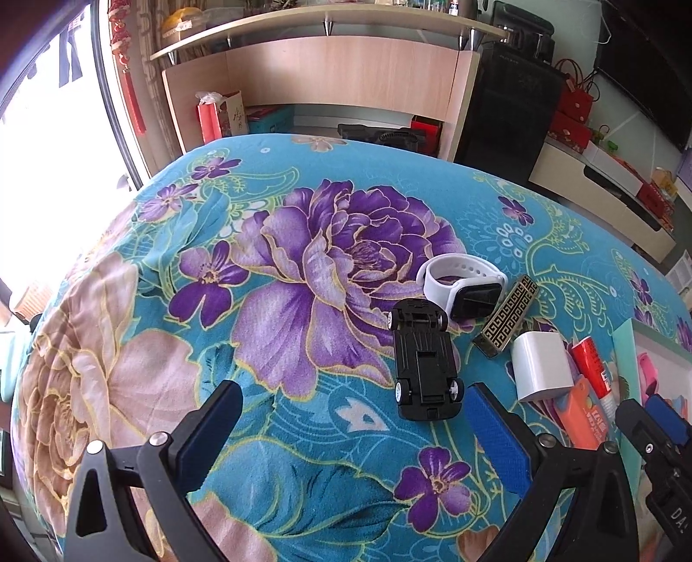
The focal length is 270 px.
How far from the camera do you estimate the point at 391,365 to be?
0.156m

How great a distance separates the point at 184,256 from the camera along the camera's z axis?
183 millimetres

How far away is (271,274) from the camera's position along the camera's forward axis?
186mm

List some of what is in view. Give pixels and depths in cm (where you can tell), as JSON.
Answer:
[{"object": "wooden desk", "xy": [346, 74]}, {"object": "upturned black toy car", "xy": [426, 363], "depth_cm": 13.3}]

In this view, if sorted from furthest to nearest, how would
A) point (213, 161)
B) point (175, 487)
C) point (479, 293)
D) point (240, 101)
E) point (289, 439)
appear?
point (240, 101)
point (213, 161)
point (479, 293)
point (289, 439)
point (175, 487)

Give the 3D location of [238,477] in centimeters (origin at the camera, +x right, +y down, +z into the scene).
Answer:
(-6.1, 9.3, 11.2)

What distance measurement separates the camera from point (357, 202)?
0.237 metres

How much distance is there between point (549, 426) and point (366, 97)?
4.612 ft

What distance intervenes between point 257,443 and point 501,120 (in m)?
1.258

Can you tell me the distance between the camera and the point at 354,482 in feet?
0.382

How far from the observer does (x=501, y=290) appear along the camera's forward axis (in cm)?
16.1

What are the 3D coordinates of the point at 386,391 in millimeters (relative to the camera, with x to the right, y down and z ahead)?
(20, 50, 146)

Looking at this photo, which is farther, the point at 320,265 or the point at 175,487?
the point at 320,265

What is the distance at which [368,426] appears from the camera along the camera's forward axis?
13.4 centimetres

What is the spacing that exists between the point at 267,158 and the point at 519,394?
352 millimetres

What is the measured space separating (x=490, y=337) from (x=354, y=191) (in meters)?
0.184

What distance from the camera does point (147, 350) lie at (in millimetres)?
147

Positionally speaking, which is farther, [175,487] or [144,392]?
[144,392]
